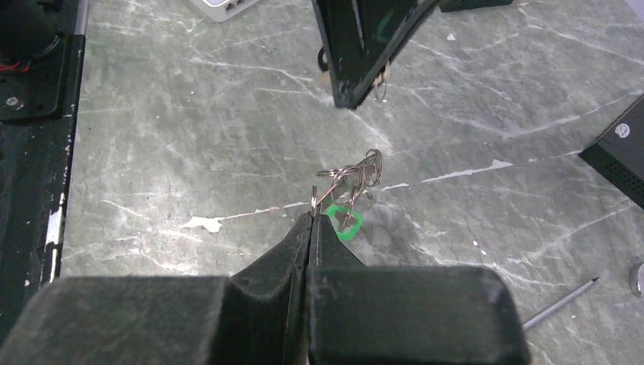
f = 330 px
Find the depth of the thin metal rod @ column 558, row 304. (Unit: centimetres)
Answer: 27.5
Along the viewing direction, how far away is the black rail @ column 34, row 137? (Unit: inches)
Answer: 12.8
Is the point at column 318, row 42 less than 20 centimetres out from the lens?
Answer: No.
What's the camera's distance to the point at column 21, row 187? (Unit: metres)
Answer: 0.302
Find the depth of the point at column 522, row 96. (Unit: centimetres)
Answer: 37.6
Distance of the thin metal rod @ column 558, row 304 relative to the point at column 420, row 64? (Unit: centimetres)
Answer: 28.0
